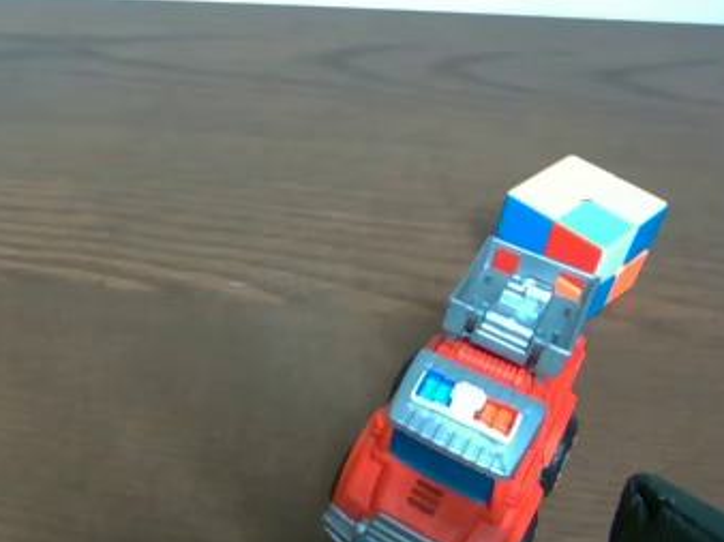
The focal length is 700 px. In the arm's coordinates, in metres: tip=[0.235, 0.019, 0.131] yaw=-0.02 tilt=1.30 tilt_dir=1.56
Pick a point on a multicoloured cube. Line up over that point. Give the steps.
Multicoloured cube: at (579, 215)
Going straight down, the gripper lands: below the image
Error right in the image ~ 0.130 m
Error up in the image ~ 0.188 m
Image right, in the arm's axes = (cos(yaw), sin(yaw)) = (cos(-0.02), sin(-0.02)) = (1.000, -0.020)
Image up, in the arm's axes = (-sin(yaw), cos(yaw)) = (0.020, 1.000)
Move = error right * image right + error up * image up = 0.130 * (1.000, -0.020) + 0.188 * (0.020, 1.000) = (0.134, 0.185) m
Goal = tip + move = (0.235, 0.019) + (0.134, 0.185) = (0.369, 0.204) m
Length of the move = sqrt(0.134**2 + 0.185**2) = 0.228 m
Lined up to begin with (within 0.02 m)? 0.228 >= 0.02, so no
